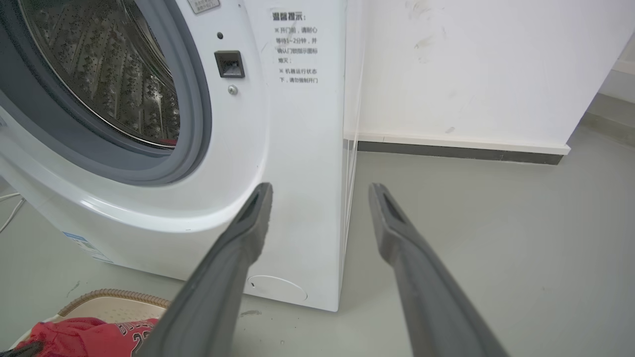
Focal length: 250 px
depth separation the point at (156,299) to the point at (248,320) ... 0.111 m
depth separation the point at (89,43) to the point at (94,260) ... 0.167 m
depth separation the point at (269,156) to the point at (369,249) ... 0.361 m
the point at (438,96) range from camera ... 0.738 m
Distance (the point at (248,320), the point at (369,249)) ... 0.311 m
